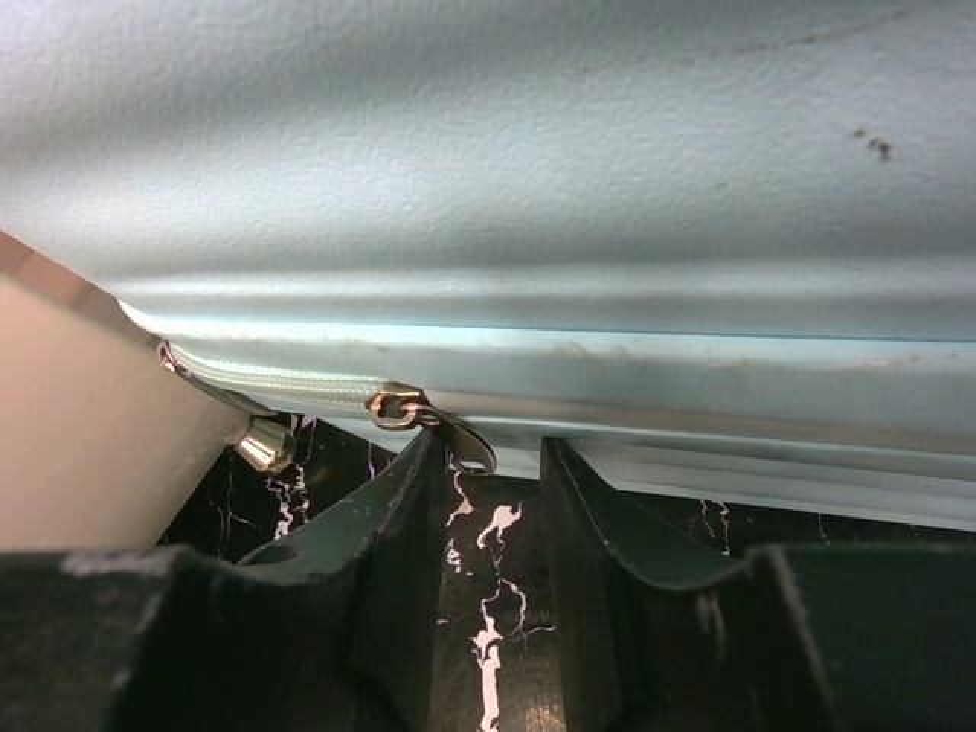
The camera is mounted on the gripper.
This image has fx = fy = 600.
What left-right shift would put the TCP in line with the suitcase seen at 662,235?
Roughly 22mm right.

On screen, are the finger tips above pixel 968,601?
Yes.

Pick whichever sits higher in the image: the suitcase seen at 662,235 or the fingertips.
In the image, the suitcase seen at 662,235 appears higher than the fingertips.

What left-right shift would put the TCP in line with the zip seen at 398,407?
Roughly 18mm left.

